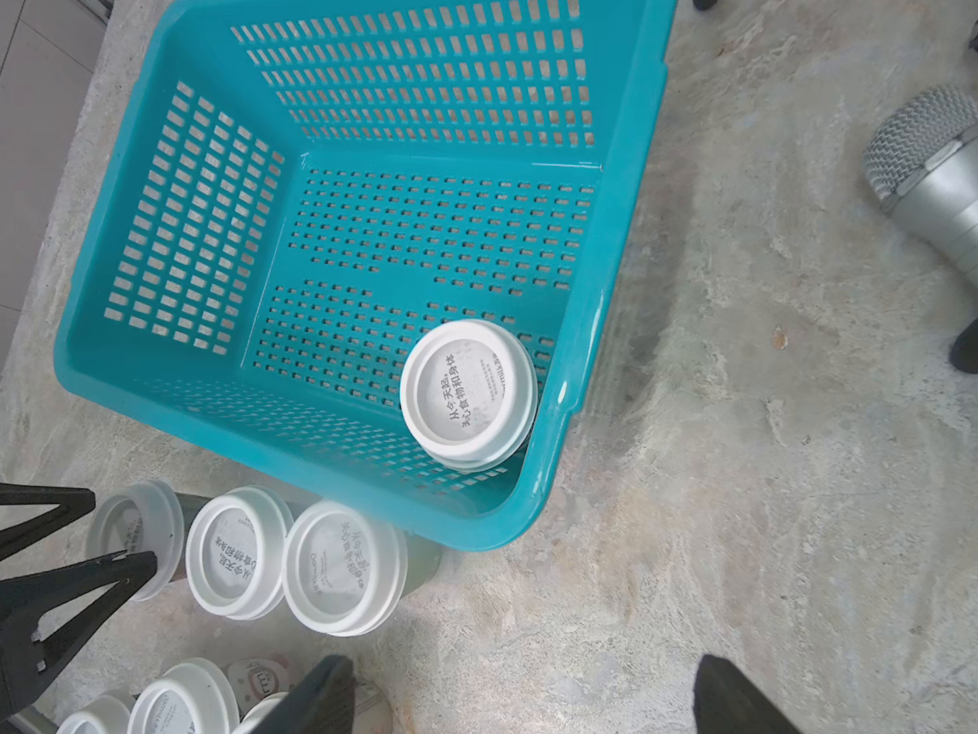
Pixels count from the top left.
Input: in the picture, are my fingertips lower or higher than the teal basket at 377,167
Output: Lower.
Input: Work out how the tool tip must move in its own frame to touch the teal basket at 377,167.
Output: Left 0.123 meters, then up 0.097 meters, then forward 0.345 meters.
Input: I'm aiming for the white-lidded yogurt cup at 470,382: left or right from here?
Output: Left.
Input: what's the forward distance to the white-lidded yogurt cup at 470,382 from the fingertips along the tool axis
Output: Around 0.151 meters.
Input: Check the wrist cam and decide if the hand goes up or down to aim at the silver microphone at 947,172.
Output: Up.
